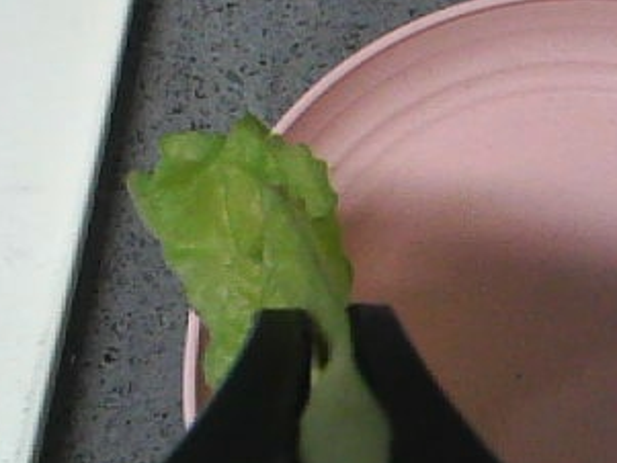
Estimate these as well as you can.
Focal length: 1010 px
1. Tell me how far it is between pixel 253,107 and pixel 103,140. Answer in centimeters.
4.4 centimeters
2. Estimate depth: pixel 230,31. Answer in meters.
0.308 meters
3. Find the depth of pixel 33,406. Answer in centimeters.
26.6 centimeters
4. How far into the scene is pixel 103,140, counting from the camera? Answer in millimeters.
288 millimeters
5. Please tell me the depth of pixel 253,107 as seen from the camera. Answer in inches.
11.8 inches
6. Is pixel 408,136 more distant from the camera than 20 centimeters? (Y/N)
Y
